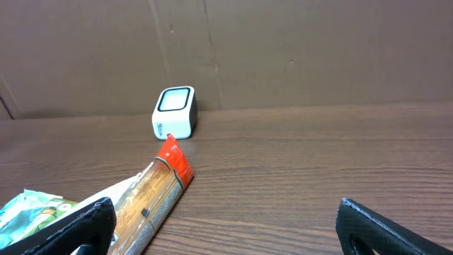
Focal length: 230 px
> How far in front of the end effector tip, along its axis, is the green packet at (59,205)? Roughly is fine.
Approximately 17 cm
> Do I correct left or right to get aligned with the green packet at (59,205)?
Left
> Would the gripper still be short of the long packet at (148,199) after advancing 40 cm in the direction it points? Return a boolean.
False
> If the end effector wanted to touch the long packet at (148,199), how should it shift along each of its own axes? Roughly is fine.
Left by 10 cm / down by 14 cm / forward by 16 cm
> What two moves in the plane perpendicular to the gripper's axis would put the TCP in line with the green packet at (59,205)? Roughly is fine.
Left by 23 cm / down by 16 cm
